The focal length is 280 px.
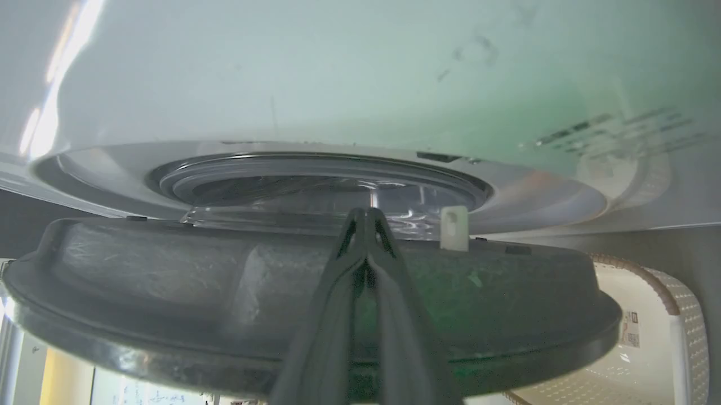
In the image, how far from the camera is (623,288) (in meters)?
0.411

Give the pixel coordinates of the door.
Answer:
(168, 292)

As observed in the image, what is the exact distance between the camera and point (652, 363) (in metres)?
0.370

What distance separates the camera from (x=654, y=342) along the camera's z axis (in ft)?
1.219

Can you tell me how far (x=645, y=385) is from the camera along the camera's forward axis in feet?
1.220

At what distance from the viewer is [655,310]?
37.5 centimetres
